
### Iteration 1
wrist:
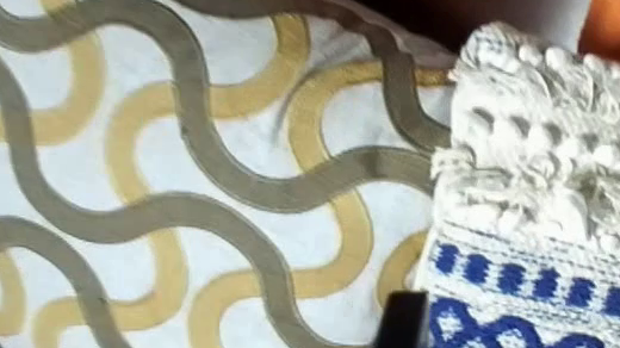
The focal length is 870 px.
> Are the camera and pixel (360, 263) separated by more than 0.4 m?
yes

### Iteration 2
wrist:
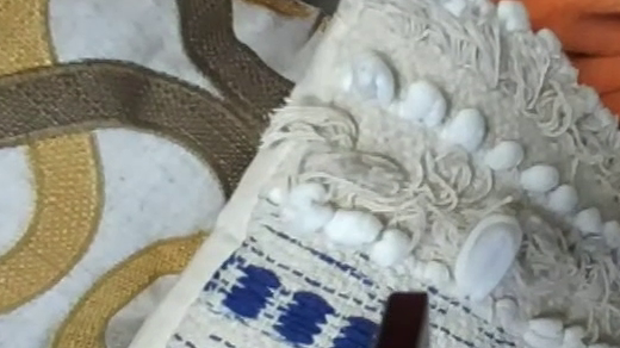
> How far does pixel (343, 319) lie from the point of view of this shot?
0.302 m
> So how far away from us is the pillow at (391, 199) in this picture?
0.297 m
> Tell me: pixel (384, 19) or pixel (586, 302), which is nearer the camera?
pixel (384, 19)

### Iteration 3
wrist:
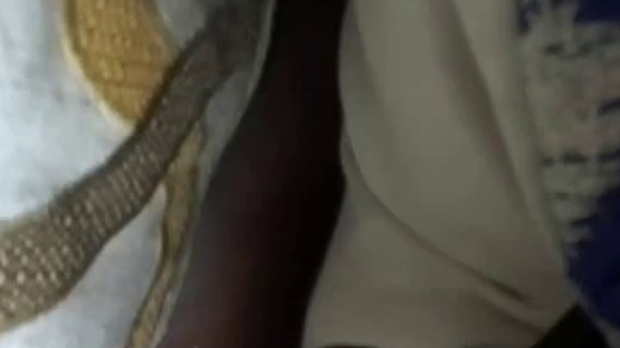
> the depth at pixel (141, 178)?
0.181 m
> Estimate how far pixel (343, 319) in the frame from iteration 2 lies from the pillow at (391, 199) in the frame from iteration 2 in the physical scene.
0.045 m
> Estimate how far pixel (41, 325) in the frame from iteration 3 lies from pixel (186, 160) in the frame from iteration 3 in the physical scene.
0.045 m
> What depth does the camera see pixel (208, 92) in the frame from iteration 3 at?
0.194 m
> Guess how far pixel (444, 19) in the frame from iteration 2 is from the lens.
0.292 m
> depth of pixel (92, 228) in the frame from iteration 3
0.173 m
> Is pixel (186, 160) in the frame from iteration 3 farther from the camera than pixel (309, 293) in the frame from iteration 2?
no
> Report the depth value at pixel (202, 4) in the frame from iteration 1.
0.572 m
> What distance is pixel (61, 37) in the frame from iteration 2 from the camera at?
0.303 m
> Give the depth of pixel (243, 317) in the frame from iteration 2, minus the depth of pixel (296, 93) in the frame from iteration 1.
-0.248 m
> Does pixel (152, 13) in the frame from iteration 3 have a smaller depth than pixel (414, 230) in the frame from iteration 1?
yes
